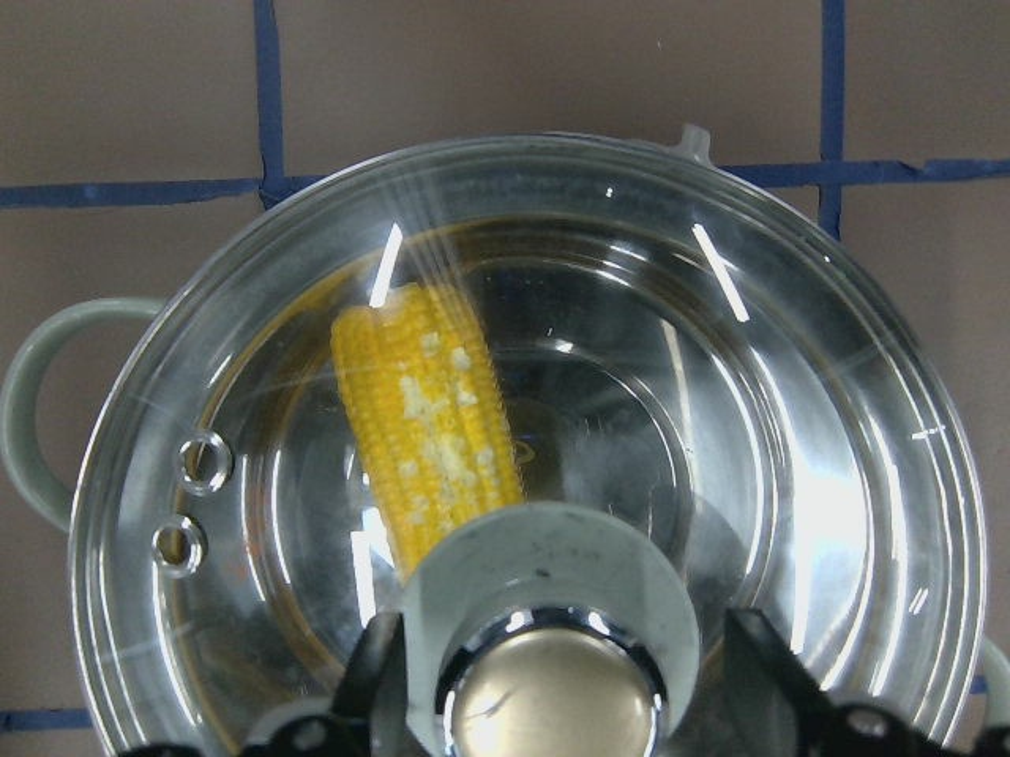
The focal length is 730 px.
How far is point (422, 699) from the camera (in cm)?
14.5
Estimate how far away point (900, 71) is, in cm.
31.0
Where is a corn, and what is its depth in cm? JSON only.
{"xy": [423, 410], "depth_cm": 23.1}
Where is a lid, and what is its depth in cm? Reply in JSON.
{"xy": [758, 410], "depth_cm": 23.3}
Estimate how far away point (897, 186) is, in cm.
31.6
